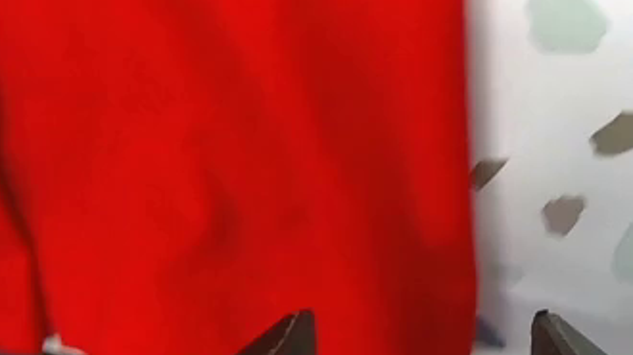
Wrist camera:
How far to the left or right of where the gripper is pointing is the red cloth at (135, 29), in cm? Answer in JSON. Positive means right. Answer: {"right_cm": -7.4}
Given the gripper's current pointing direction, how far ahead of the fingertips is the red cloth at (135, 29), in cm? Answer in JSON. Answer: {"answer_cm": 8.3}
